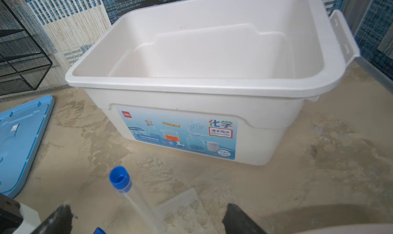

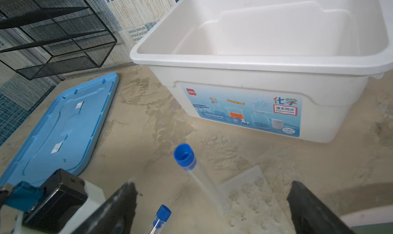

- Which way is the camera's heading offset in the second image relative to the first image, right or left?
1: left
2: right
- 1
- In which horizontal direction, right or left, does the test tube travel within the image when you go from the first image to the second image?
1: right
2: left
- 1
